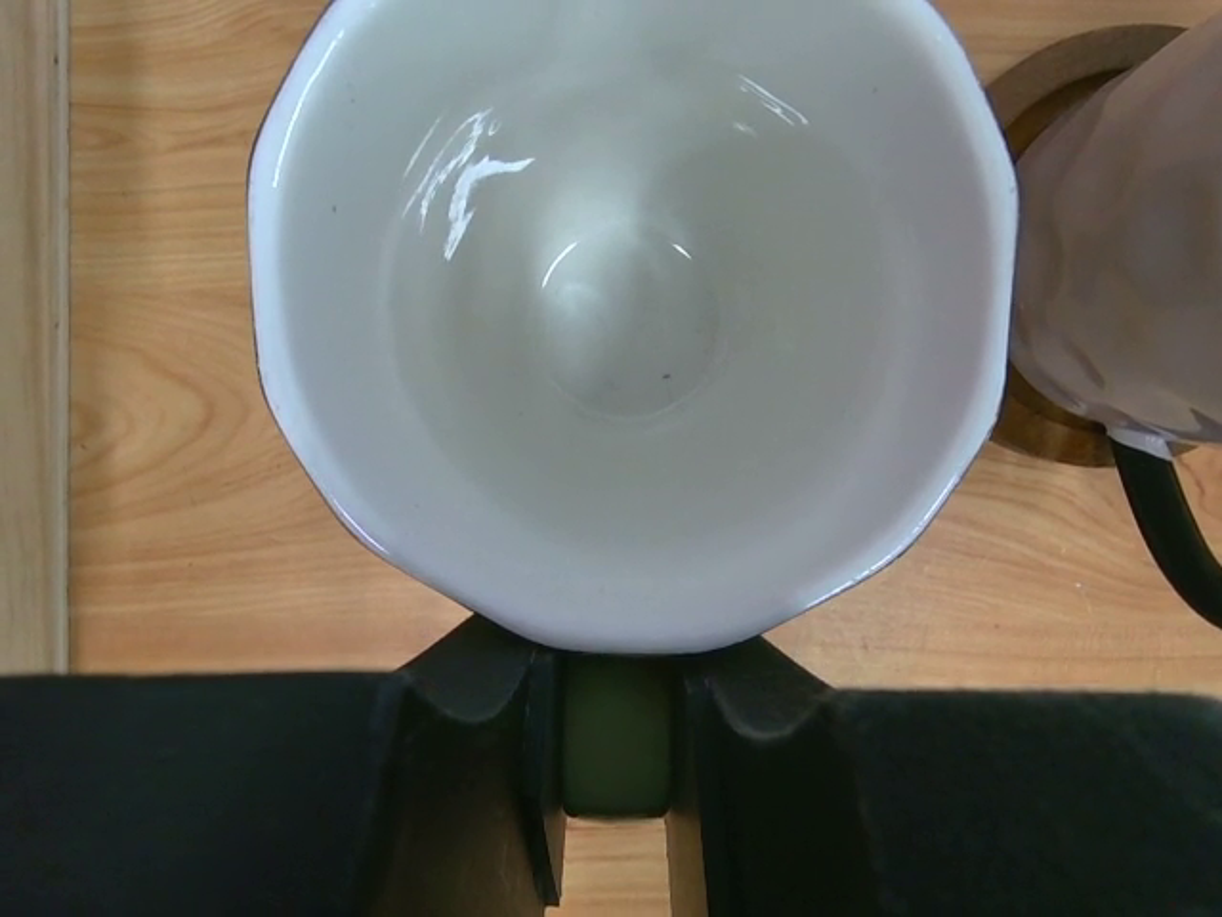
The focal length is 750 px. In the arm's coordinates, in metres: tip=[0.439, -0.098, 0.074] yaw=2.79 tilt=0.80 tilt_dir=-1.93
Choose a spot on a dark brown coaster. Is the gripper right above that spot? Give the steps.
Dark brown coaster: pixel (1054, 81)
Spot straight below the gripper: (619, 558)
Gap right in the picture ≈ 0.105 m
Gap up in the picture ≈ 0.112 m
Picture right, in the arm's axes = (cos(yaw), sin(yaw)) = (cos(2.79), sin(2.79)) = (-0.939, 0.344)
Picture up, in the arm's axes = (-sin(yaw), cos(yaw)) = (-0.344, -0.939)
Move = gap right * picture right + gap up * picture up = 0.105 * (-0.939, 0.344) + 0.112 * (-0.344, -0.939) = (-0.137, -0.069) m
Target = tip + move = (0.439, -0.098) + (-0.137, -0.069) = (0.302, -0.167) m
Distance to move = sqrt((-0.137)^2 + (-0.069)^2) = 0.153 m
Lined up (within 0.02 m)? 0.153 >= 0.02, so no
